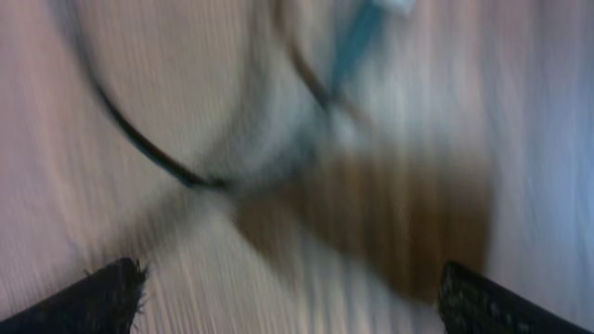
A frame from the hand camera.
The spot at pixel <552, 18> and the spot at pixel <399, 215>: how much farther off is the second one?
3 cm
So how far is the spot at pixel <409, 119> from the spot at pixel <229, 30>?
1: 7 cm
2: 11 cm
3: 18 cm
1
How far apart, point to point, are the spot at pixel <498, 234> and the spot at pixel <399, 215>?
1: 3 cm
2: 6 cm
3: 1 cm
1
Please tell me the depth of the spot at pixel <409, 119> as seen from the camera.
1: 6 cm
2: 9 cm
2
